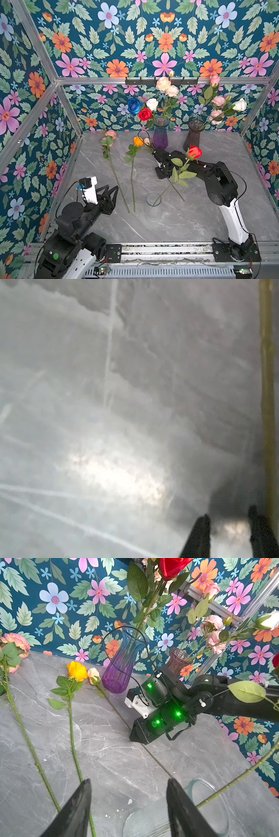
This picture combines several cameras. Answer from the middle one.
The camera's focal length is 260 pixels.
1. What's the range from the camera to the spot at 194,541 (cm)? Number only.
8.2
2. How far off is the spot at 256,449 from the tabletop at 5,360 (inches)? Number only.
3.7
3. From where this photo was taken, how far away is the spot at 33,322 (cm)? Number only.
10.3
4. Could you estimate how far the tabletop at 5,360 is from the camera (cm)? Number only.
11.0
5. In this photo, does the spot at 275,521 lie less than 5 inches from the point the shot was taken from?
Yes
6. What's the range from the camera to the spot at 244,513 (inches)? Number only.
3.8
